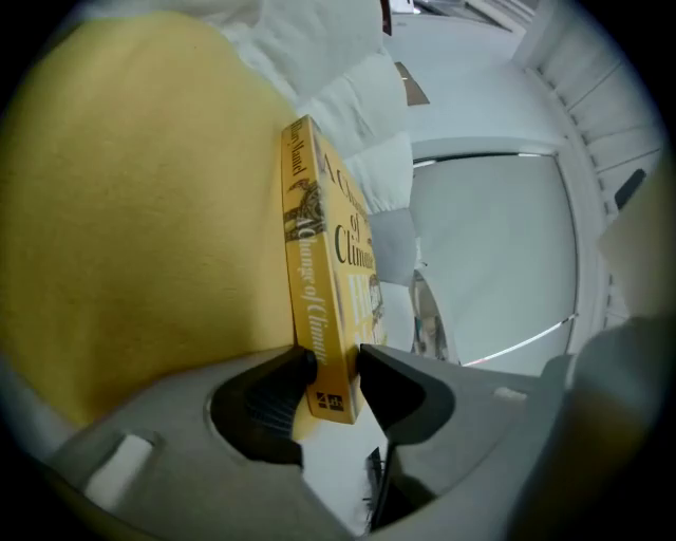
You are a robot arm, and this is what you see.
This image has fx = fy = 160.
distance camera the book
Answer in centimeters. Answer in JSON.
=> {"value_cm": 9.4}
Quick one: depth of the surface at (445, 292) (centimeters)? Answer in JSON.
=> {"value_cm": 104.5}
